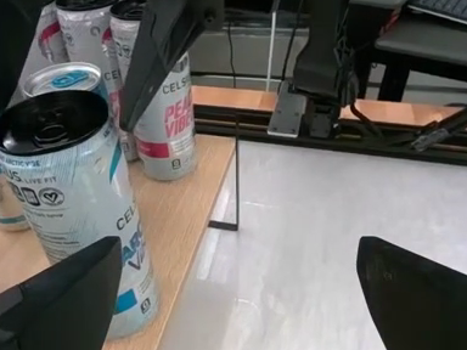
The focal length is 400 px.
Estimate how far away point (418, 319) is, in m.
0.080
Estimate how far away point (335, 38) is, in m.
0.508
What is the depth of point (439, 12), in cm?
80.9
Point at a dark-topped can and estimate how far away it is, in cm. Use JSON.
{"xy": [69, 192], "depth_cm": 17.4}
